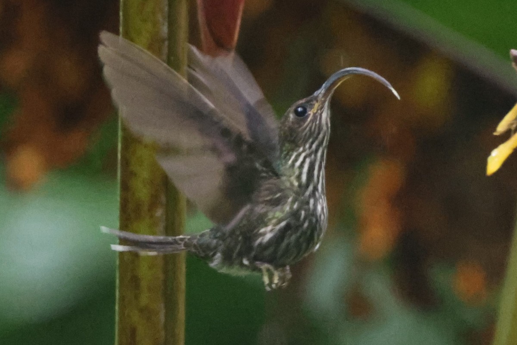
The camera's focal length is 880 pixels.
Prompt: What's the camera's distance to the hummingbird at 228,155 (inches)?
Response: Somewhere near 11.6 in.

